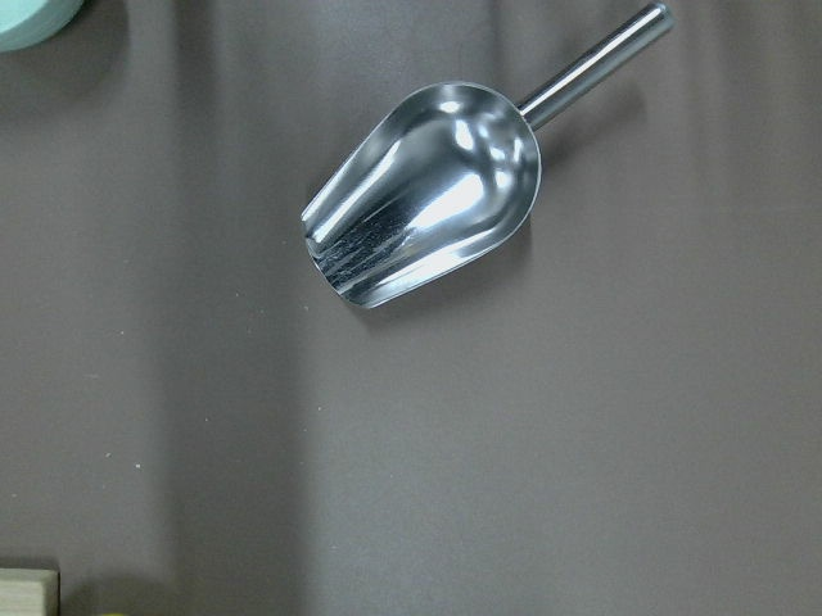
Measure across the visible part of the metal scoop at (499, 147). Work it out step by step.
Actual size ≈ 8.0 cm
Edge pixels: (437, 85), (538, 186)
Apparent size = √((538 - 437)² + (186 - 85)²) = 143 px
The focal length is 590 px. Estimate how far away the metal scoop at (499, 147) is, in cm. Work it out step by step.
Depth = focal length × actual size / apparent size = 590 × 8.0 / 143 = 33.0 cm
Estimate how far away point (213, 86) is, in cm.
37.0
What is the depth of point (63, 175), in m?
0.369
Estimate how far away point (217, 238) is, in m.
0.370
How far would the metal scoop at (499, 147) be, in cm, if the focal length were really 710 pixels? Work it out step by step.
Depth = focal length × actual size / apparent size = 710 × 8.0 / 143 = 39.7 cm
